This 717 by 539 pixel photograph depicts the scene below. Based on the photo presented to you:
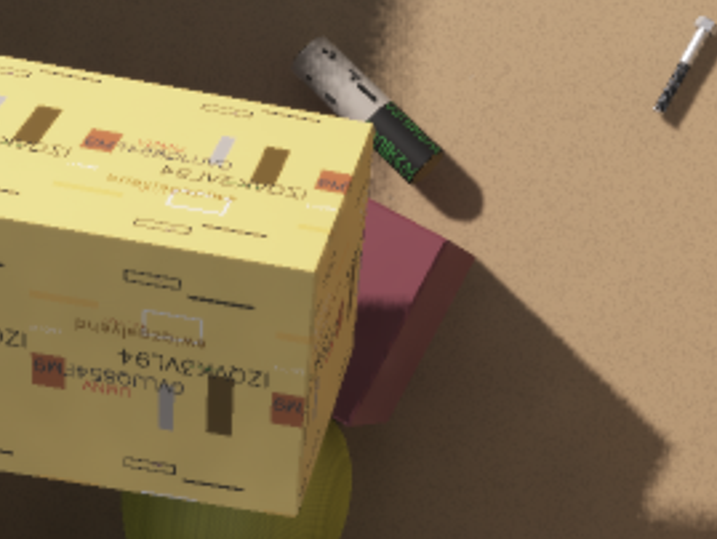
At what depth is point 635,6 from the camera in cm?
46.8

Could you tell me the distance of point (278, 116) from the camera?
0.380 m

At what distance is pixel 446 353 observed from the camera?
47.2 cm

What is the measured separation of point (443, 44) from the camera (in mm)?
479

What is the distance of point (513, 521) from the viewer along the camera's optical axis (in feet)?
1.522

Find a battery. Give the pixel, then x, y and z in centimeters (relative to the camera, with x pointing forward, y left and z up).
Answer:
(366,105), at (46.8, -0.3, 4.8)

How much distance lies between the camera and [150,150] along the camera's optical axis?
0.363 meters
